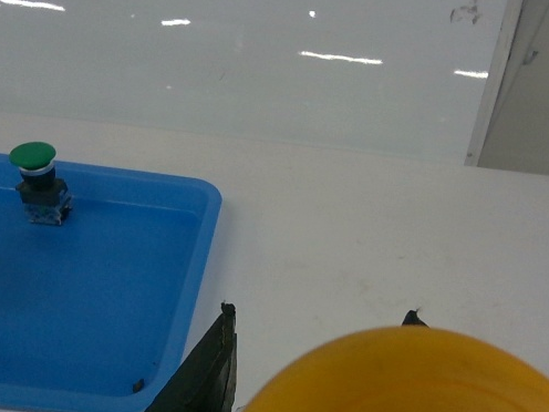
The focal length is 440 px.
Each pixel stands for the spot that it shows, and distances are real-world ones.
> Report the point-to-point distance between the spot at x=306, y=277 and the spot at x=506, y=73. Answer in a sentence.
In the real scene, the spot at x=306, y=277 and the spot at x=506, y=73 are separated by 42.2 cm, point to point.
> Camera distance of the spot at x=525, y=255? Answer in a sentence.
By my estimate, the spot at x=525, y=255 is 49.3 cm from the camera.
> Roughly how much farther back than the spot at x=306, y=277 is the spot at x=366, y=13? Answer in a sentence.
Measured from the camera, the spot at x=366, y=13 sits behind the spot at x=306, y=277 by 15.5 cm.
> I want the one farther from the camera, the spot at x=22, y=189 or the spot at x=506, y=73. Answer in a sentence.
Depth comparison of the spot at x=22, y=189 and the spot at x=506, y=73: the farther is the spot at x=506, y=73.
